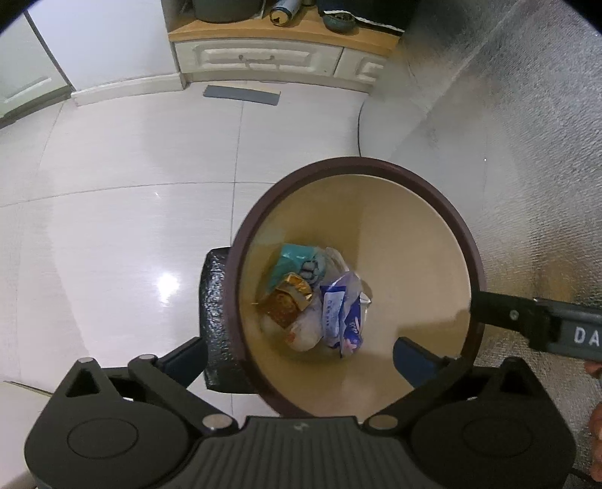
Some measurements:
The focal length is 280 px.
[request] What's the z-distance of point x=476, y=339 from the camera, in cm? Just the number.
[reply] 22.6
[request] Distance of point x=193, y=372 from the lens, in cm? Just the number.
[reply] 11.8
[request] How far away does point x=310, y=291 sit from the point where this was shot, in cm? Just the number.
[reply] 39.2
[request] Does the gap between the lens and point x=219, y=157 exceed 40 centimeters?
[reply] yes
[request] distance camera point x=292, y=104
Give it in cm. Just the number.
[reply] 75.7
